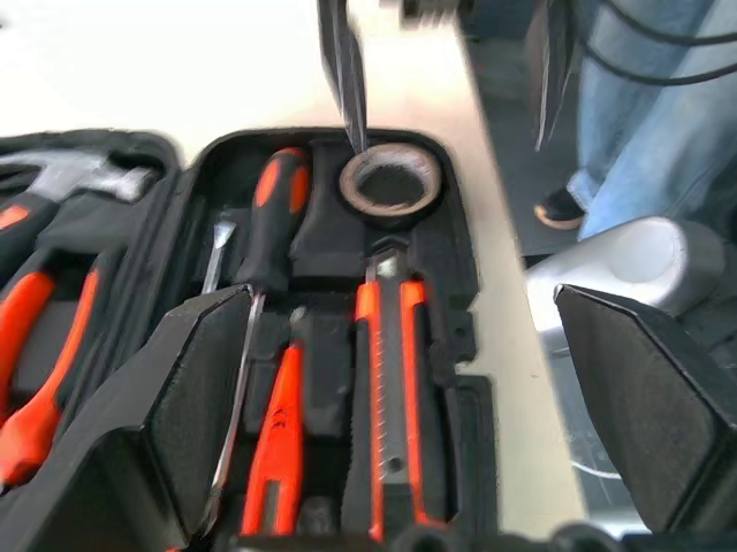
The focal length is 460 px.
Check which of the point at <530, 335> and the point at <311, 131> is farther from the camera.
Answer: The farther one is the point at <311, 131>.
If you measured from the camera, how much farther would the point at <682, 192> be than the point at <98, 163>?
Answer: Roughly 47.8 cm farther from the camera.
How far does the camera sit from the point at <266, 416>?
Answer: Approximately 17.3 cm.
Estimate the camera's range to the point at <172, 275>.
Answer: Roughly 20.7 cm.
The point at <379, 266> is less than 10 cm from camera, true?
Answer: no
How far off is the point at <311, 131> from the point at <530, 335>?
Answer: Best guess: 15.7 cm.
